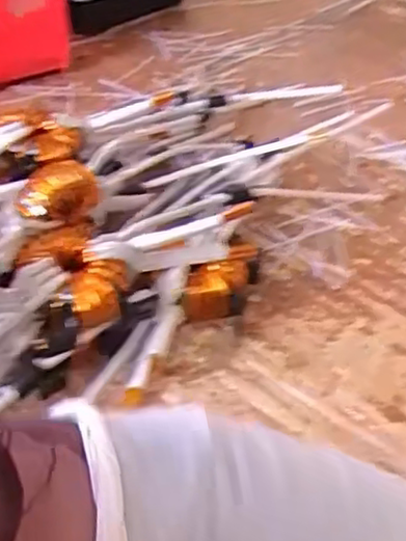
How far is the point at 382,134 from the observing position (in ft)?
2.99

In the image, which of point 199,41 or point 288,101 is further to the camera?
point 199,41

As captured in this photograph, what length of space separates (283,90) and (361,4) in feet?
1.28

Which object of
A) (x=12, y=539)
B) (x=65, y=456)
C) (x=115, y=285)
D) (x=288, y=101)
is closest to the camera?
(x=12, y=539)

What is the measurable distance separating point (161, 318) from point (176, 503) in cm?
35.9

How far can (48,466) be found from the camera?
0.826 feet

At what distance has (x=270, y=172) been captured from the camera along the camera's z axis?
0.74m

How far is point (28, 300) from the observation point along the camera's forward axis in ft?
1.86

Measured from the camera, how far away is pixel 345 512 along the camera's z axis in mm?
280

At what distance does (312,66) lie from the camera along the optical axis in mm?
1104

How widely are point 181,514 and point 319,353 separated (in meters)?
0.39

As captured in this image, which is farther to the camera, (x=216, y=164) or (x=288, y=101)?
(x=288, y=101)

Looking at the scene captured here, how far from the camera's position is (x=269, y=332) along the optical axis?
0.66m

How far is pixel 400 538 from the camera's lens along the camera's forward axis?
0.28 m

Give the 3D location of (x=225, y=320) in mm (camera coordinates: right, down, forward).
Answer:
(21, 46, 666)

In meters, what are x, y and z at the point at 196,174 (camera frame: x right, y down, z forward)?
(-0.007, -0.102, 0.777)

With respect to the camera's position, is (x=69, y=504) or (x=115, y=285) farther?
(x=115, y=285)

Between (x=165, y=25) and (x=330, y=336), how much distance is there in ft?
2.27

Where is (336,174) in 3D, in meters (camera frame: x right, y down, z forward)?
(0.157, -0.112, 0.855)

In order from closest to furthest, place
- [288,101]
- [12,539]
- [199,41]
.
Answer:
[12,539]
[288,101]
[199,41]

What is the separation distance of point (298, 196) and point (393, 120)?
0.23 meters

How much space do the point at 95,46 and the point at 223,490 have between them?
0.93m

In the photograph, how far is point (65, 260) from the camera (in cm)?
59.6
